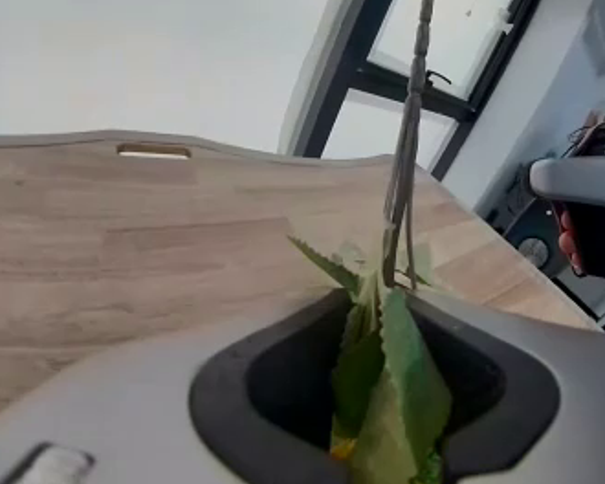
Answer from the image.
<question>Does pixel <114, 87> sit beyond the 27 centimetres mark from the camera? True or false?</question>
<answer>True.</answer>
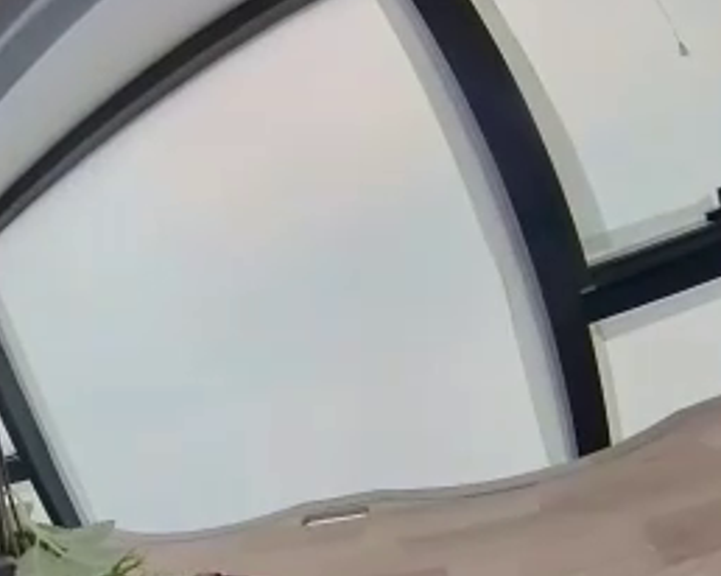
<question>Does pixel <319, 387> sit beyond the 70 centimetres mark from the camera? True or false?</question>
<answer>True.</answer>
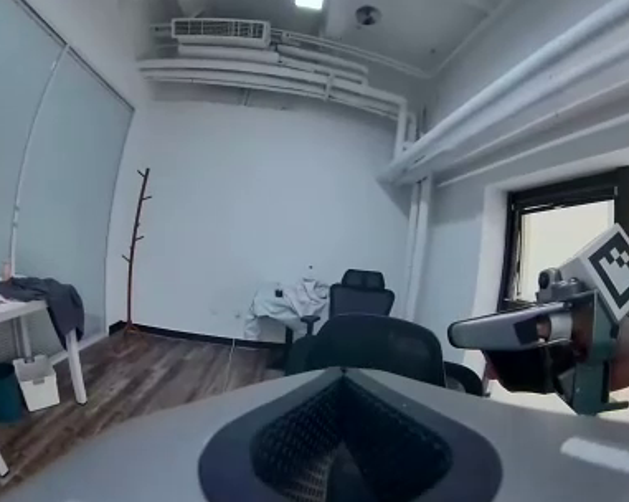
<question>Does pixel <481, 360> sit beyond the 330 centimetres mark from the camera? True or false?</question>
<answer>False.</answer>
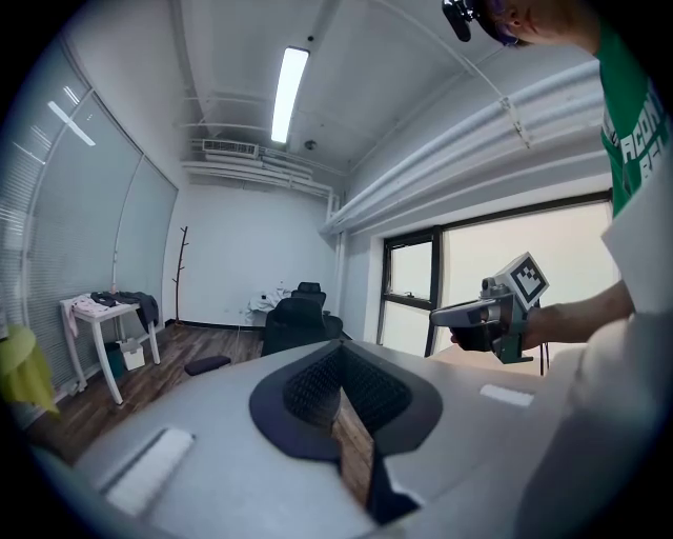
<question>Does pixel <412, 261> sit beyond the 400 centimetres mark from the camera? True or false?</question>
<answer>False.</answer>
